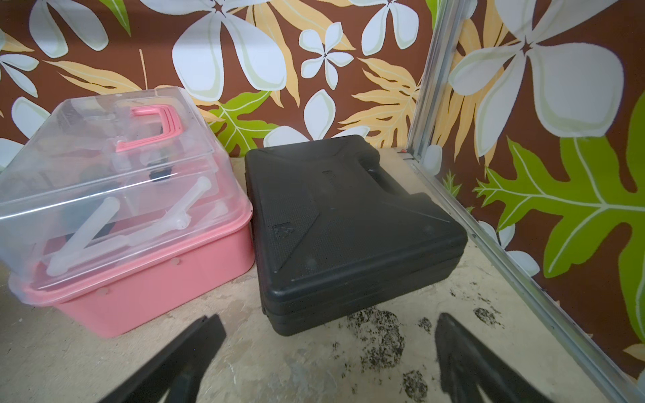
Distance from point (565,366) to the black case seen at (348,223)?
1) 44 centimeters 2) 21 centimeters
2)
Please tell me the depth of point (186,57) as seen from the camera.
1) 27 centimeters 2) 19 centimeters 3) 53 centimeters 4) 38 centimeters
4)
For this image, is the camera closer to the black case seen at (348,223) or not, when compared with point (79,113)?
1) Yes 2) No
1)
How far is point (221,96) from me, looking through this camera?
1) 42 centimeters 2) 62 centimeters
1)
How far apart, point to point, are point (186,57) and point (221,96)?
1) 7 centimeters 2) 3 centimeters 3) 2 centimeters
1)
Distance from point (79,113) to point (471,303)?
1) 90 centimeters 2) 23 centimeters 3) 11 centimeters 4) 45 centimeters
4)
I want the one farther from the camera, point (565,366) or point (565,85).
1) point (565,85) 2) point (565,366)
1)
